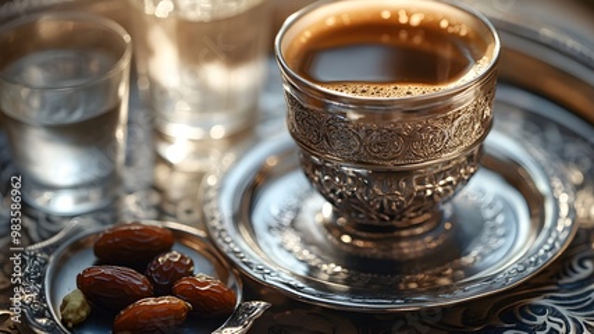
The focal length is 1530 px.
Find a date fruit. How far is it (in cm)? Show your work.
Pixel: (132, 244)
Edges: (95, 249), (173, 237)
Span in the image = √((173 − 95)² + (249 − 237)²) = 79 px
True span ≈ 2.7 cm
Distance from the camera = focal length × true span ÷ span in the image = 1530 × 2.7 ÷ 79 = 52.3 cm
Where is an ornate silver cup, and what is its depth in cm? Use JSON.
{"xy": [395, 127], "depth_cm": 49.6}
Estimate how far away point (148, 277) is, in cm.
51.2
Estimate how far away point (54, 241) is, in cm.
53.5
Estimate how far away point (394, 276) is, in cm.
51.9
